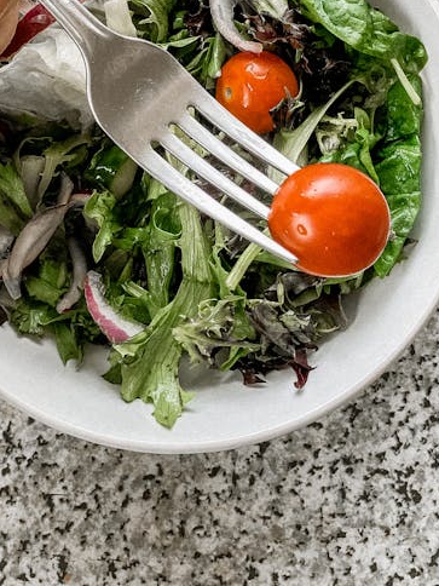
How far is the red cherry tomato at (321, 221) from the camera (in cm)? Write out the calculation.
Edges: (267, 221), (390, 221)
Actual span ≈ 3.1 cm
Span in pixels = 390 - 267 = 123 px
Focal length ≈ 1330 px
Depth = focal length × actual span / span in pixels = 1330 × 3.1 / 123 = 33.5 cm
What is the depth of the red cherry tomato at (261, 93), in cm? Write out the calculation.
Edges: (228, 58), (287, 105)
Actual span ≈ 2.0 cm
Span in pixels = √((287 - 228)² + (105 - 58)²) = 75 px
Depth = focal length × actual span / span in pixels = 1330 × 2.0 / 75 = 35.5 cm
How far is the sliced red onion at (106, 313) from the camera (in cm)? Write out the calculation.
Edges: (86, 276), (136, 336)
Actual span ≈ 2.2 cm
Span in pixels = √((136 - 86)² + (336 - 276)²) = 78 px
Depth = focal length × actual span / span in pixels = 1330 × 2.2 / 78 = 37.5 cm
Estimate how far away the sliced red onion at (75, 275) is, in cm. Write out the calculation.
Edges: (75, 239), (61, 313)
Actual span ≈ 2.1 cm
Span in pixels = √((75 - 61)² + (313 - 239)²) = 75 px
Depth = focal length × actual span / span in pixels = 1330 × 2.1 / 75 = 37.2 cm
